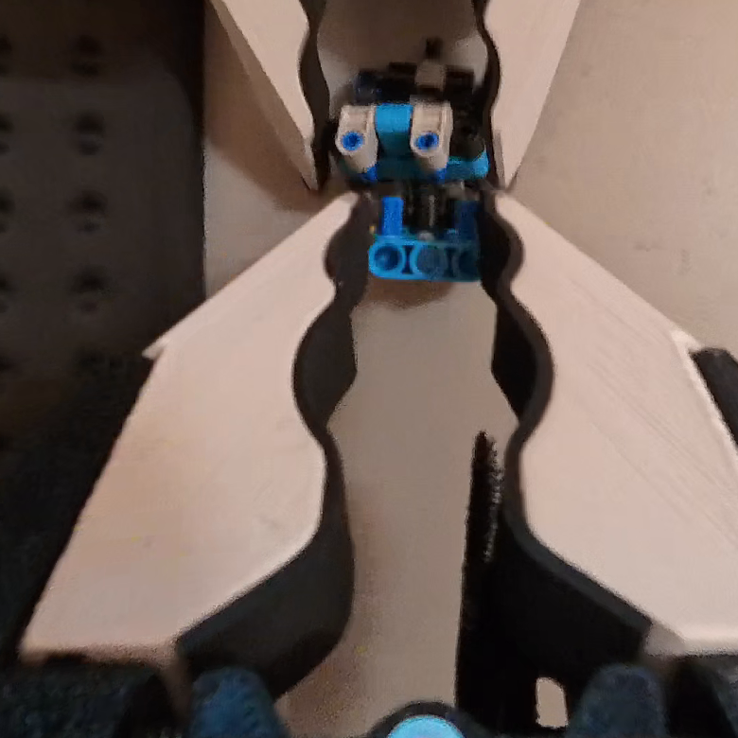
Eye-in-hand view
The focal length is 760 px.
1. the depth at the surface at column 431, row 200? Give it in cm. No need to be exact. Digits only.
18
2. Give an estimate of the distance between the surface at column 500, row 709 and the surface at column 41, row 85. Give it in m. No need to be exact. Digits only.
0.21
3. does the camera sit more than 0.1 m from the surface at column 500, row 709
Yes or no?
Yes.
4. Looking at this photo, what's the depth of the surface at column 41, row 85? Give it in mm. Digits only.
205
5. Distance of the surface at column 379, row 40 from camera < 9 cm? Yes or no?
No.
